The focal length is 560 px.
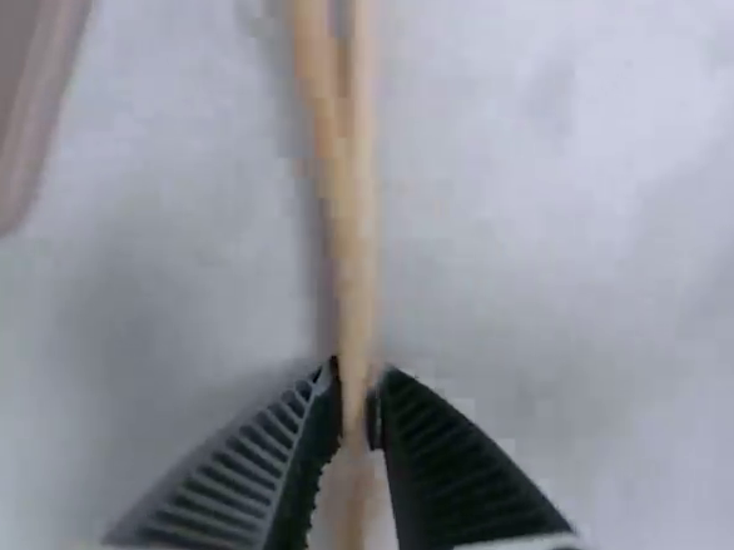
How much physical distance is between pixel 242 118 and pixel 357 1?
0.101 feet

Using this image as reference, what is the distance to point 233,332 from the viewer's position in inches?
5.03

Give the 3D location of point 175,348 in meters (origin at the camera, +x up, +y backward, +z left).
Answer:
(-0.017, -0.130, 0.044)

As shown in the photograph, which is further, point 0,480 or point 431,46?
point 0,480

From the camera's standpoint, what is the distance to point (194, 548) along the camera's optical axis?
0.079 metres

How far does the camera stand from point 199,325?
128 millimetres

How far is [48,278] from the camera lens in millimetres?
128

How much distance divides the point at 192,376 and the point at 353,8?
0.086 metres

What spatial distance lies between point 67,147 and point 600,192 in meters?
0.108

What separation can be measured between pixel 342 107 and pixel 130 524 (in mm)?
78

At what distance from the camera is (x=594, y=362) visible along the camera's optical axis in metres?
0.122

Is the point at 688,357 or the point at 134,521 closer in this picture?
the point at 134,521

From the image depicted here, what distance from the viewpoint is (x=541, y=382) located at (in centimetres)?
12.5

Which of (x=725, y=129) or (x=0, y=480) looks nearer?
(x=725, y=129)

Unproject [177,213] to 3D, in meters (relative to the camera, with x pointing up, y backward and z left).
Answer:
(0.013, -0.120, 0.040)

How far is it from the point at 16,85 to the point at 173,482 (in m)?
0.080

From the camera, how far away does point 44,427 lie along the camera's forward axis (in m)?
0.141

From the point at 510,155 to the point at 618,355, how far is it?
0.161 feet

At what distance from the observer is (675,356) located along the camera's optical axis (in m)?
0.120

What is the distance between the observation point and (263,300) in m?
0.124

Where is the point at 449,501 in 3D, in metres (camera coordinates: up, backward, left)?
(-0.036, -0.090, -0.013)
